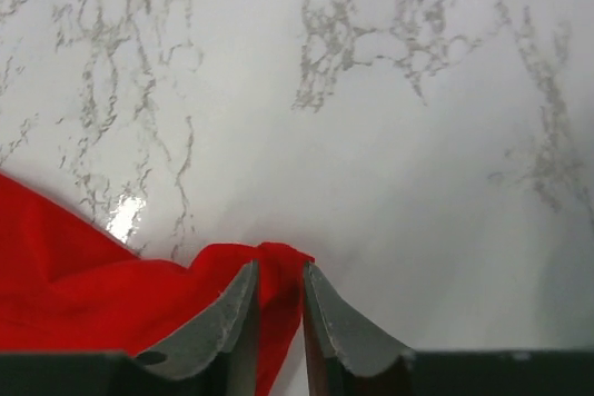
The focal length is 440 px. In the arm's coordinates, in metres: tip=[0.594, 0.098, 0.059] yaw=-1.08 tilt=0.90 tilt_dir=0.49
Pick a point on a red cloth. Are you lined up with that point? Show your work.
Red cloth: pixel (27, 279)
Where the gripper would land if lowered vertically: (281, 268)
Gap right in the image ≈ -0.105 m
Gap up in the image ≈ -0.004 m
Image right, in the arm's axes = (cos(yaw), sin(yaw)) = (cos(-1.08), sin(-1.08)) = (0.471, -0.882)
Image up, in the arm's axes = (-sin(yaw), cos(yaw)) = (0.882, 0.471)
Move = gap right × image right + gap up × image up = -0.105 × (0.471, -0.882) + (-0.004) × (0.882, 0.471) = (-0.053, 0.091) m
Goal = tip + move = (0.594, 0.098) + (-0.053, 0.091) = (0.541, 0.189) m
Length of the move = √((-0.053)² + 0.091²) = 0.105 m
Lined up (within 0.02 m)? 0.105 ≥ 0.02, so no
